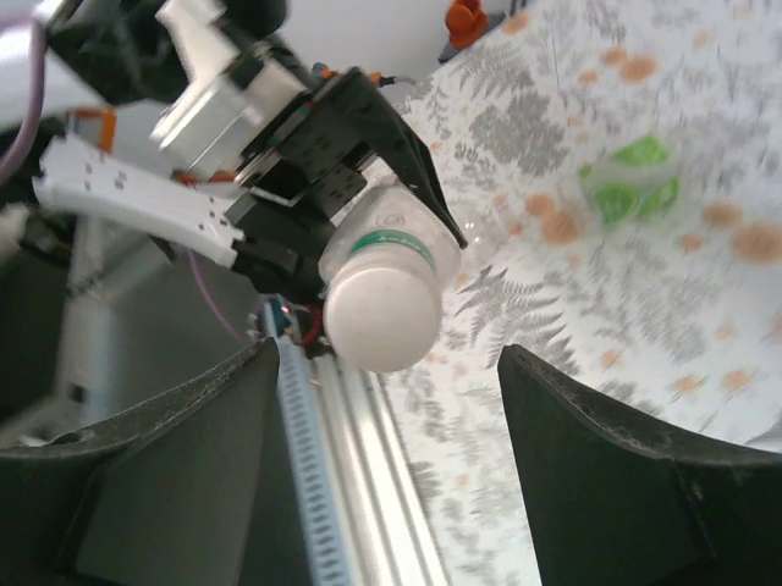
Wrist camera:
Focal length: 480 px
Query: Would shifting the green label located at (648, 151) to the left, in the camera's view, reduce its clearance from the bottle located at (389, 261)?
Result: yes
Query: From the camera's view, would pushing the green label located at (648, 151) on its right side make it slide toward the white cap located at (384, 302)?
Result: yes
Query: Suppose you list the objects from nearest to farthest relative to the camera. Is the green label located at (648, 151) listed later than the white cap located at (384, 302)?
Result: yes
